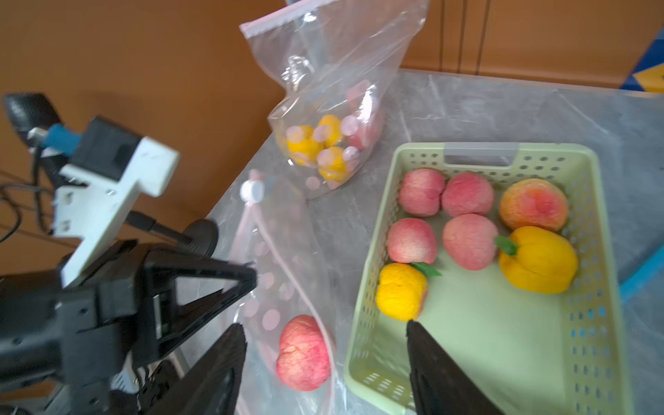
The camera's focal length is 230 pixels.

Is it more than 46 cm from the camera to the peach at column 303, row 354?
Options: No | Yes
No
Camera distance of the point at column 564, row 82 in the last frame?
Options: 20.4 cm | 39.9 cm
39.9 cm
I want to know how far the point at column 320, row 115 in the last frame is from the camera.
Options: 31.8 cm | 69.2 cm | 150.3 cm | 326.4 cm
31.8 cm
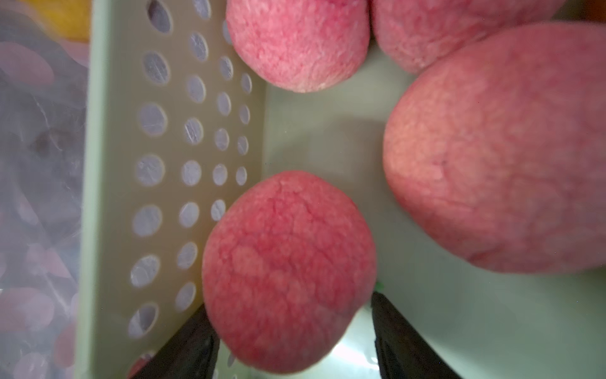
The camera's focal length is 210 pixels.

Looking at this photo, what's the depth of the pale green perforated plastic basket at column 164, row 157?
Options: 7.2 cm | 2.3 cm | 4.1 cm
7.2 cm
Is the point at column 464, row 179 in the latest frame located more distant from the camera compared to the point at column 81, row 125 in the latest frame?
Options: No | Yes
No
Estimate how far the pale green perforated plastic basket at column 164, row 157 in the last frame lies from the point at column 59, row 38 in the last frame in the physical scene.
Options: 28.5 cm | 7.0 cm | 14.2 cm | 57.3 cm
14.2 cm
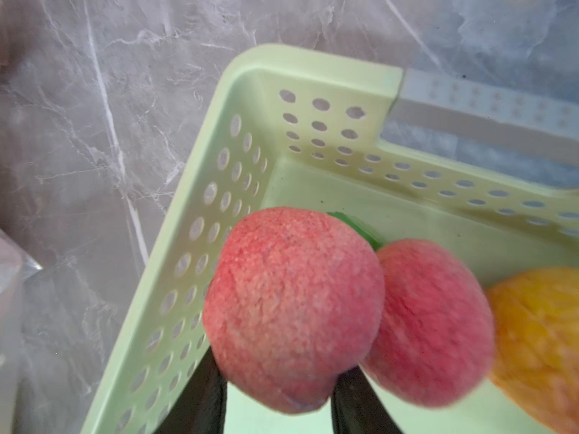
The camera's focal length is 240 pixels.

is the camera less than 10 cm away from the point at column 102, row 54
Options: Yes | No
No
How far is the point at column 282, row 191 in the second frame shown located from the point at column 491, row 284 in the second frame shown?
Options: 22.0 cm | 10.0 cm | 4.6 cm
10.0 cm
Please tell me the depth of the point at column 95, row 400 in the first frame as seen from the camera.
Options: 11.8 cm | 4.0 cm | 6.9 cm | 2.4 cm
11.8 cm
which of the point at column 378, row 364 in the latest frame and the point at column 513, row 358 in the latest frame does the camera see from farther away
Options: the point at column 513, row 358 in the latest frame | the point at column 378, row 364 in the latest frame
the point at column 513, row 358 in the latest frame
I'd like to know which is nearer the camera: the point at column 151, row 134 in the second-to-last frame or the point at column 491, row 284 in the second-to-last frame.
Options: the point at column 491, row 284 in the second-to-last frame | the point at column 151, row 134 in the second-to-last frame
the point at column 151, row 134 in the second-to-last frame
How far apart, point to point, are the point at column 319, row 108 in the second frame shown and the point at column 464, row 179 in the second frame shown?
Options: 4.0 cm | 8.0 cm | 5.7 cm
8.0 cm
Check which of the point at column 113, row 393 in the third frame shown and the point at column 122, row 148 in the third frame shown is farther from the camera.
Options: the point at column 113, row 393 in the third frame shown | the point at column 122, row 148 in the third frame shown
the point at column 122, row 148 in the third frame shown
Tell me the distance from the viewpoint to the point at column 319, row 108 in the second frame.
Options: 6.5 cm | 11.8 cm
11.8 cm
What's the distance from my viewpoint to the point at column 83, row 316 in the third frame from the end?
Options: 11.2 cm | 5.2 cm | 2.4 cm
11.2 cm
